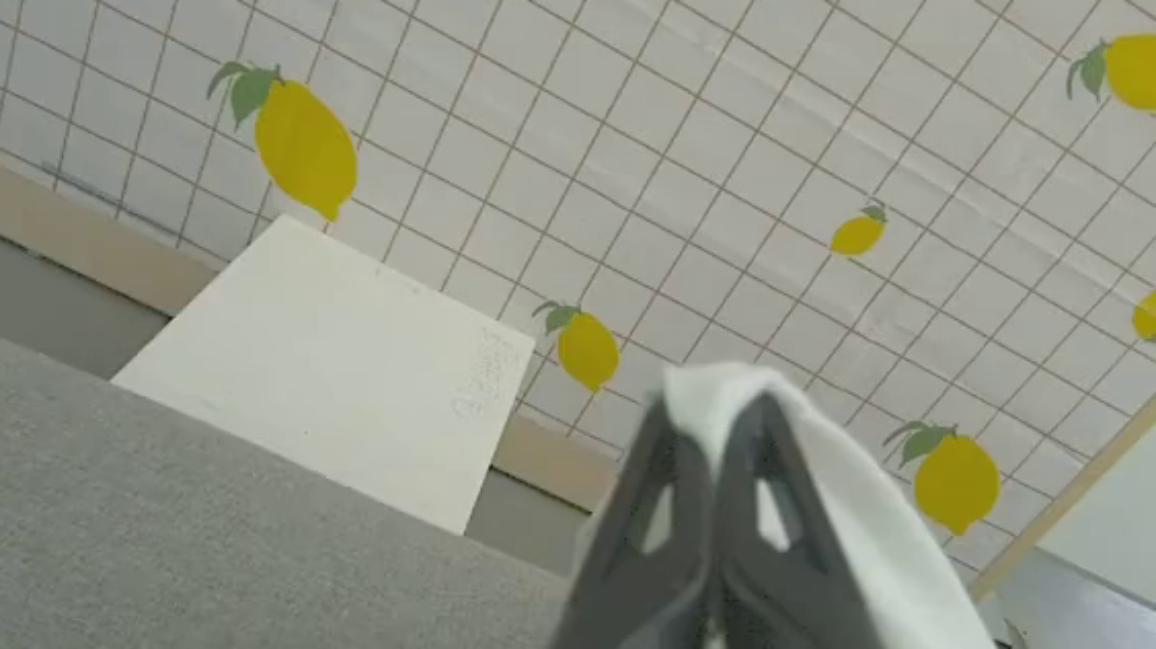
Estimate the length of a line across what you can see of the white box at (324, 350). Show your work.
Real size ≈ 21.8 cm
Edges: (200, 295), (504, 429)
Size in pixels = sqrt((504 - 200)^2 + (429 - 295)^2) = 332 px
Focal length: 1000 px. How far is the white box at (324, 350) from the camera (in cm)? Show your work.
Depth = focal length * real size / size in pixels = 1000 * 21.8 / 332 = 65.7 cm
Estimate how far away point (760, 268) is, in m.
0.760
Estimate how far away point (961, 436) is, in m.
0.829
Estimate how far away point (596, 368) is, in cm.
81.4
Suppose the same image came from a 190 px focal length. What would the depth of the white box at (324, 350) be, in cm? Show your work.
Depth = focal length * real size / size in pixels = 190 * 21.8 / 332 = 12.5 cm
